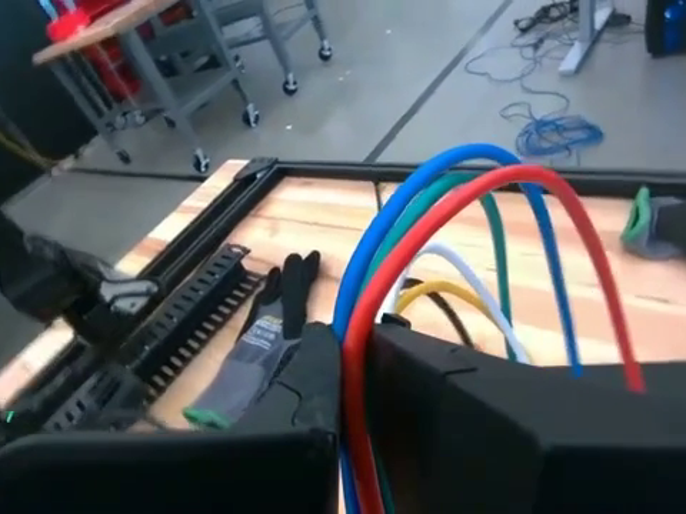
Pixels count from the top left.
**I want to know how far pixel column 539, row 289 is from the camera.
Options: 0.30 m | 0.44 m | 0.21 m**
0.44 m

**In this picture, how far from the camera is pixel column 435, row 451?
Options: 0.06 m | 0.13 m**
0.06 m

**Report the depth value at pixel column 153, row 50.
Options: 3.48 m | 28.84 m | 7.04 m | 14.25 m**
3.48 m

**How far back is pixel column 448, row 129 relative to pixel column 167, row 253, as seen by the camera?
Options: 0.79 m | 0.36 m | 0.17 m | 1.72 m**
1.72 m

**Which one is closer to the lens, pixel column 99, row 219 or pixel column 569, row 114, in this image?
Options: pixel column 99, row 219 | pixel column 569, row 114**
pixel column 569, row 114

